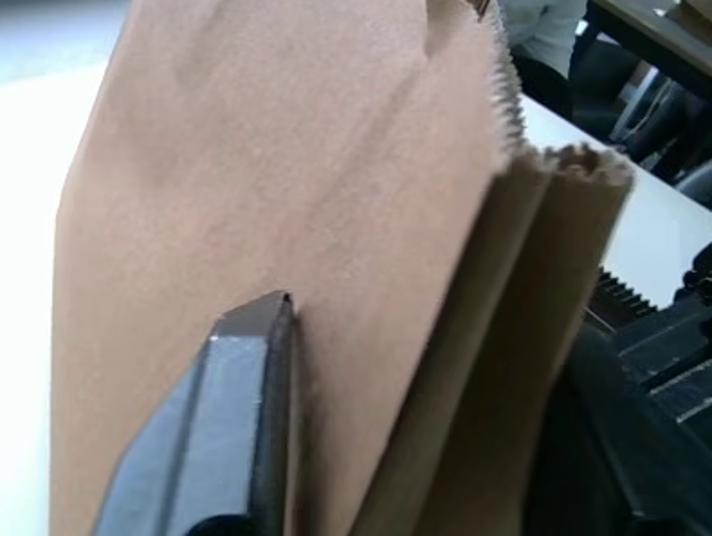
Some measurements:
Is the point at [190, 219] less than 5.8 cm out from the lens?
no

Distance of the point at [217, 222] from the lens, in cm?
11.9 cm

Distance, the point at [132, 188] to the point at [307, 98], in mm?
58 mm

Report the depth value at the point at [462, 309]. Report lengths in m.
0.067 m

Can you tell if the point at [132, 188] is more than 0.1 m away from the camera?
yes

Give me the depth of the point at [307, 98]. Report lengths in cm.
10.8 cm

